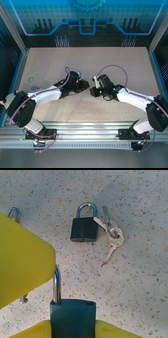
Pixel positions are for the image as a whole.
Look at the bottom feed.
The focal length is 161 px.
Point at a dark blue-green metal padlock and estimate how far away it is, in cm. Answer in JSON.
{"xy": [73, 322], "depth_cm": 8.3}
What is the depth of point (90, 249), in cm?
19.7
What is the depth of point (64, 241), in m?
0.213
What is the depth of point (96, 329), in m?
0.079
